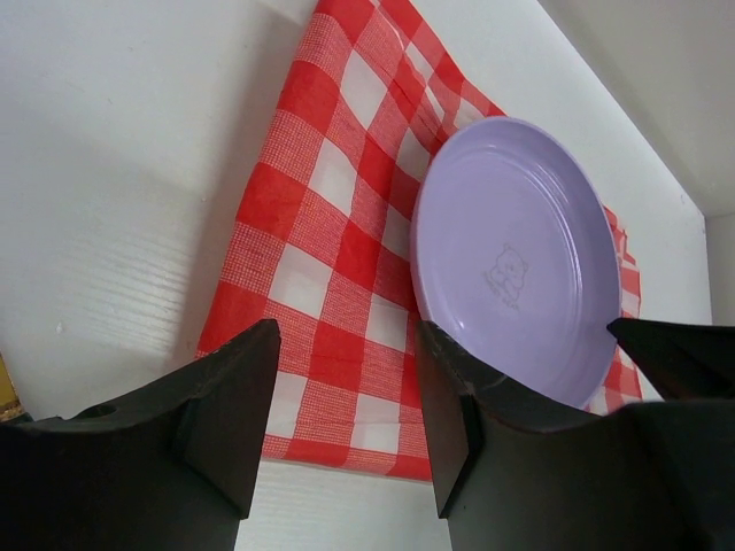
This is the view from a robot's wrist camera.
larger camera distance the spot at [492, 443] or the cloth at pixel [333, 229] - The cloth at pixel [333, 229]
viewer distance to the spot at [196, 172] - 210 mm
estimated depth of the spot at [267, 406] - 134 mm
